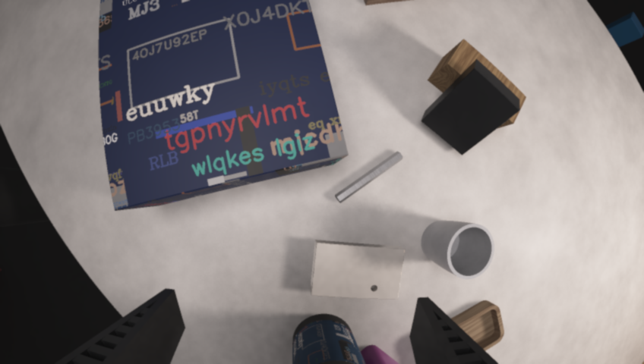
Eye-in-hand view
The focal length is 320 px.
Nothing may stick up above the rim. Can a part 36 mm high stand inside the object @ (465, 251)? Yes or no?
Yes
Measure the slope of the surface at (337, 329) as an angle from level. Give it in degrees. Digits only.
90
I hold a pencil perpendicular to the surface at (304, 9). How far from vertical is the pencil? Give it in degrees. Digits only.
0
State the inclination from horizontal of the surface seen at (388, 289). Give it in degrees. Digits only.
0
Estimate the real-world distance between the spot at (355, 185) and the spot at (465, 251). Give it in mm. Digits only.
117
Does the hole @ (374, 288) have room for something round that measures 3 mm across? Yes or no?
Yes
